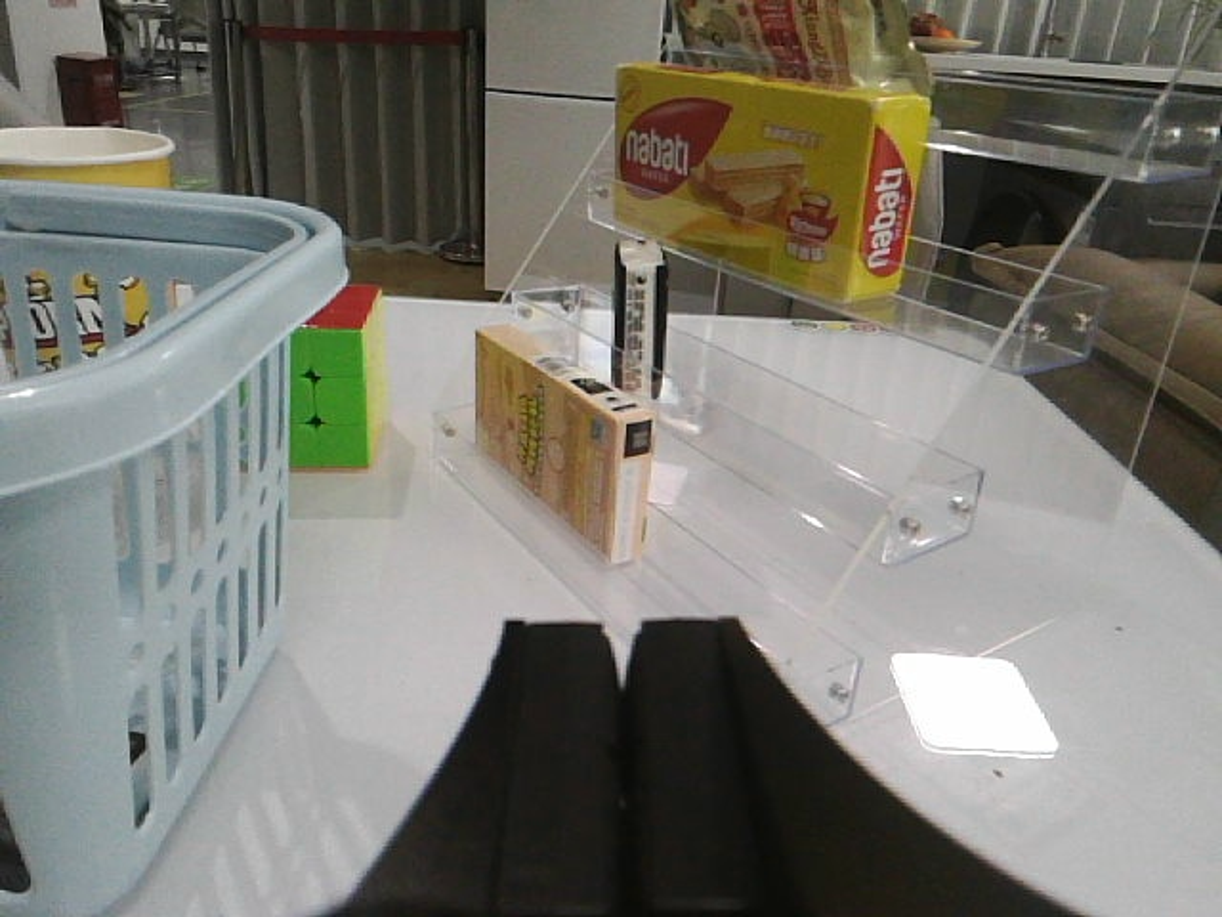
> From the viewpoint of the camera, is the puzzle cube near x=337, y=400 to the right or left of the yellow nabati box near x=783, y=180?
Left.
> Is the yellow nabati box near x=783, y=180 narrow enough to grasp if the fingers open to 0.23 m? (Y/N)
Y.
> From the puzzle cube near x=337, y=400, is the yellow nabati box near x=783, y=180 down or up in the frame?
Up.
